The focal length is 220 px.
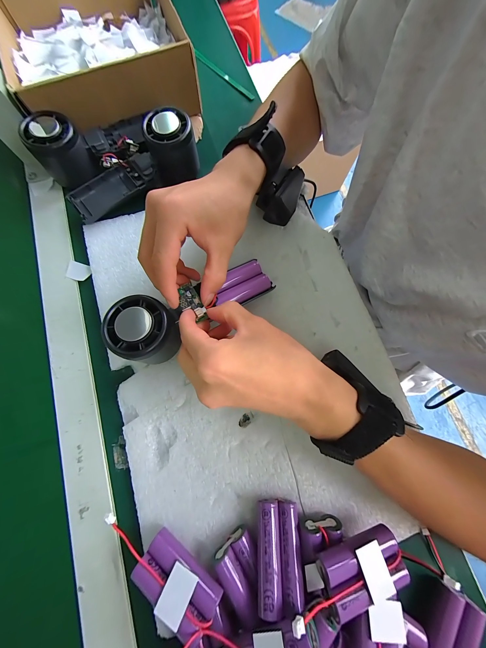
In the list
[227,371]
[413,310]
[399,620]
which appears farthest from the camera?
[413,310]

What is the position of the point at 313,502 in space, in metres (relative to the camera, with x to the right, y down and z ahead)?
(0.065, 0.164, 0.205)

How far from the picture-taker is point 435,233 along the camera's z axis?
20.6cm

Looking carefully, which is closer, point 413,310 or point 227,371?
point 227,371

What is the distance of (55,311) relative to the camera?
0.253 m

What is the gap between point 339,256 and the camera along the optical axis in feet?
0.862

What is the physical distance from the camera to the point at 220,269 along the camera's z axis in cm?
19.4

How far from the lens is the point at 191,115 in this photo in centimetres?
31.5

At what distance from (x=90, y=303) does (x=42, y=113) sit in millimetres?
215

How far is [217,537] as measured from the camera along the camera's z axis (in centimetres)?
19.7

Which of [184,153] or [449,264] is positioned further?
[184,153]

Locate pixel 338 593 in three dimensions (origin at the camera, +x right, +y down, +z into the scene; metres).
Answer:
(0.067, 0.188, 0.157)

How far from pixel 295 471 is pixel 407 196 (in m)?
0.284

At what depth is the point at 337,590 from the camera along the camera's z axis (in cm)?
15.9

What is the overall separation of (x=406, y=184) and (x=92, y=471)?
1.332 feet

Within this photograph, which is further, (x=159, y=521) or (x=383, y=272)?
(x=383, y=272)

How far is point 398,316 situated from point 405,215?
0.110 metres

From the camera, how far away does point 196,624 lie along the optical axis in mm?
158

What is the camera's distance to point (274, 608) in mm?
159

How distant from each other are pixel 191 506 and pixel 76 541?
0.349 ft

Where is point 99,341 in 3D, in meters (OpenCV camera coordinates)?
(-0.155, 0.019, 0.242)

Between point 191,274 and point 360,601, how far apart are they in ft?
0.943

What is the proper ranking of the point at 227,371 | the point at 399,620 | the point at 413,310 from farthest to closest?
1. the point at 413,310
2. the point at 399,620
3. the point at 227,371
